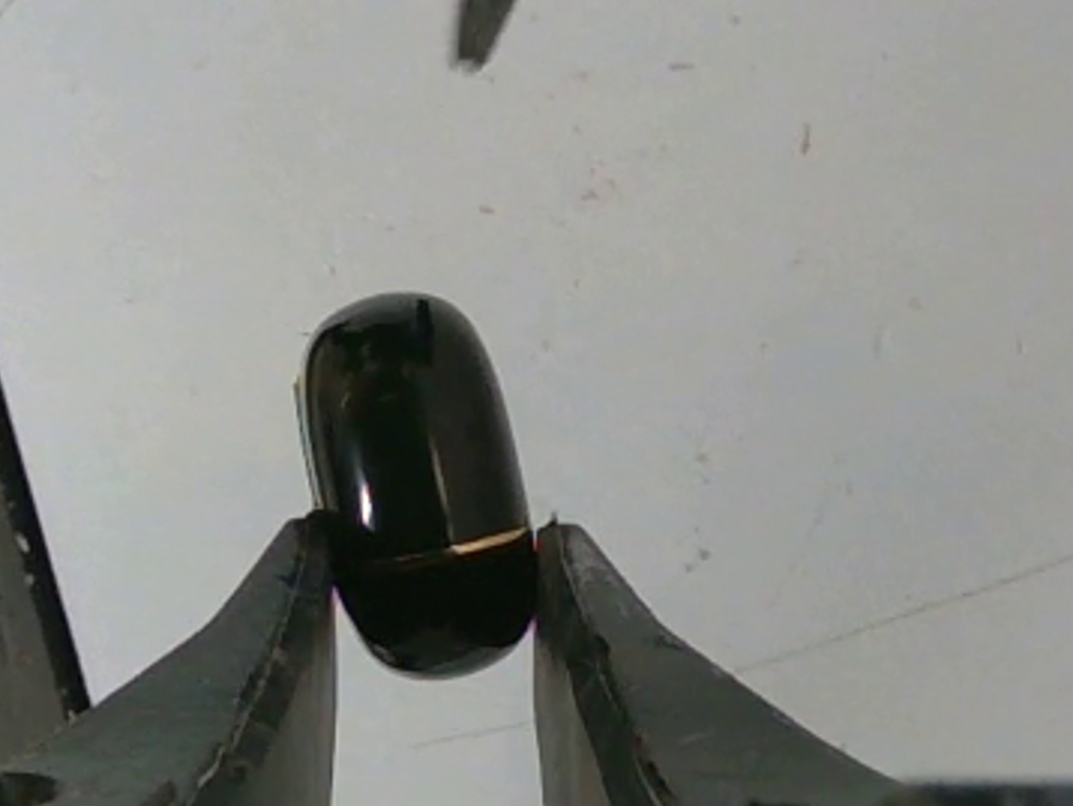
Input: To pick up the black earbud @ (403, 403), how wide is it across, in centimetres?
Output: 2.1 cm
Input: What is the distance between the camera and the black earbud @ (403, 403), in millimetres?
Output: 137 mm
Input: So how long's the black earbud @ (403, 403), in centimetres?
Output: 4.2 cm
